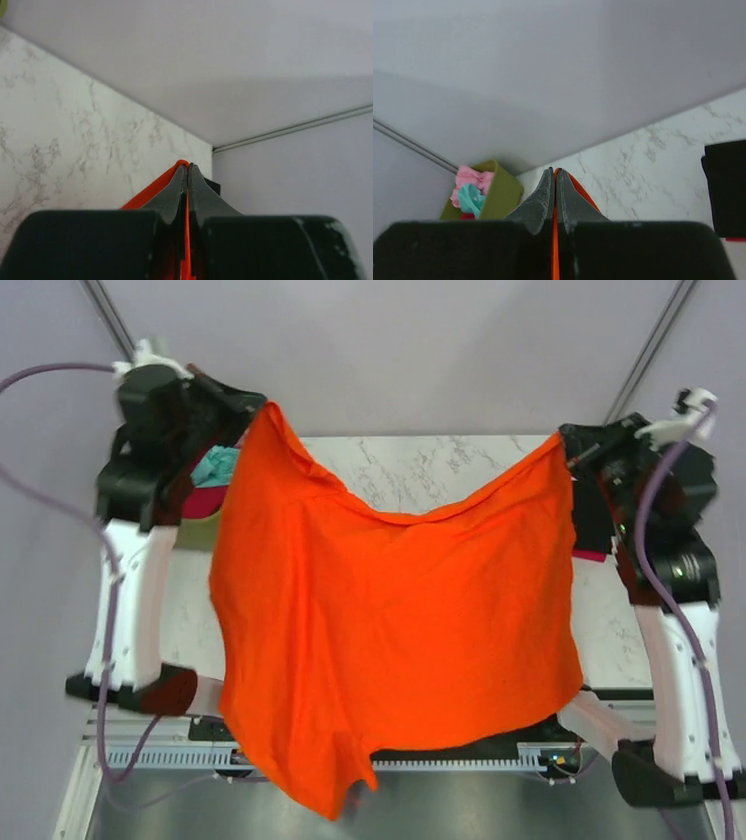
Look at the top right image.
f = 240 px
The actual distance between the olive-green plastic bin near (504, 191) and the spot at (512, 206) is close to 70 millimetres.
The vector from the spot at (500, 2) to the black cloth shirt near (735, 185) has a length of 613 millimetres.
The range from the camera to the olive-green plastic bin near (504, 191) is 863 millimetres.
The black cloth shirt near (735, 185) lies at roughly 469 millimetres from the camera.
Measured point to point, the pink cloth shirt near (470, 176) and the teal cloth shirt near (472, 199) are 112 millimetres apart.
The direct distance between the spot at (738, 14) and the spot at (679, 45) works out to 119 millimetres.
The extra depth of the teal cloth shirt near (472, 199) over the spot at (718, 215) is 440 millimetres.
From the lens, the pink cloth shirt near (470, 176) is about 975 millimetres away.
